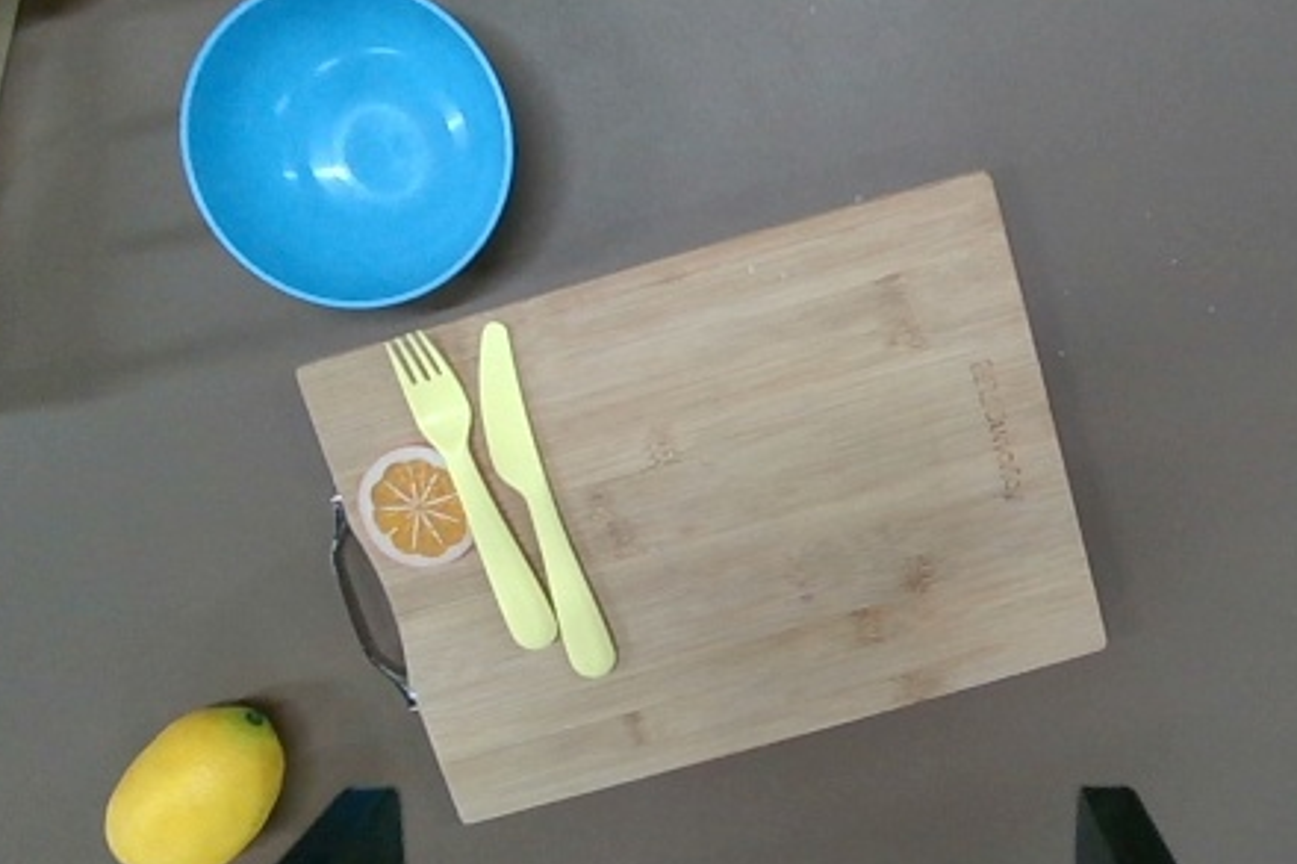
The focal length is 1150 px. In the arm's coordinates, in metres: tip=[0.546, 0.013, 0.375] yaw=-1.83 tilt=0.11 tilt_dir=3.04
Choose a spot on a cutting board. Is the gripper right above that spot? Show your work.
Cutting board: pixel (794, 426)
Going straight down, the gripper lands at: (777, 363)
Offset right in the picture ≈ 0.007 m
Offset up in the picture ≈ -0.029 m
Picture right, in the arm's axes = (cos(yaw), sin(yaw)) = (cos(-1.83), sin(-1.83)) = (-0.256, -0.967)
Picture up, in the arm's axes = (-sin(yaw), cos(yaw)) = (0.967, -0.256)
Move = offset right * picture right + offset up * picture up = 0.007 * (-0.256, -0.967) + (-0.029) * (0.967, -0.256) = (-0.030, 0.001) m
Goal = tip + move = (0.546, 0.013) + (-0.030, 0.001) = (0.516, 0.014) m
Distance to move = sqrt((-0.030)^2 + 0.001^2) = 0.030 m
Lined up (within 0.02 m)? 0.030 >= 0.02, so no
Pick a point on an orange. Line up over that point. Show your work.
Orange: pixel (408, 499)
Going straight down, the gripper lands at: (777, 363)
Offset right in the picture ≈ -0.172 m
Offset up in the picture ≈ -0.058 m
Picture right, in the arm's axes = (cos(yaw), sin(yaw)) = (cos(-1.83), sin(-1.83)) = (-0.256, -0.967)
Picture up, in the arm's axes = (-sin(yaw), cos(yaw)) = (0.967, -0.256)
Move = offset right * picture right + offset up * picture up = -0.172 * (-0.256, -0.967) + (-0.058) * (0.967, -0.256) = (-0.012, 0.181) m
Goal = tip + move = (0.546, 0.013) + (-0.012, 0.181) = (0.534, 0.194) m
Distance to move = sqrt((-0.012)^2 + 0.181^2) = 0.181 m
Lined up already (within 0.02 m)? 0.181 >= 0.02, so no
